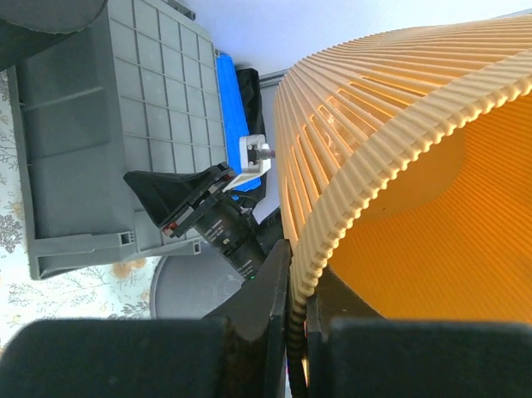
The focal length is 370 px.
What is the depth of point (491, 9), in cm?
83.1
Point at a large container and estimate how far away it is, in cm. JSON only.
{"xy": [116, 92], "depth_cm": 44.6}
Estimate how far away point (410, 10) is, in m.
0.817
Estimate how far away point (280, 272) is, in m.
0.103
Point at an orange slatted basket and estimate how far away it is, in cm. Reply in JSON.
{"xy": [514, 249], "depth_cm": 20.6}
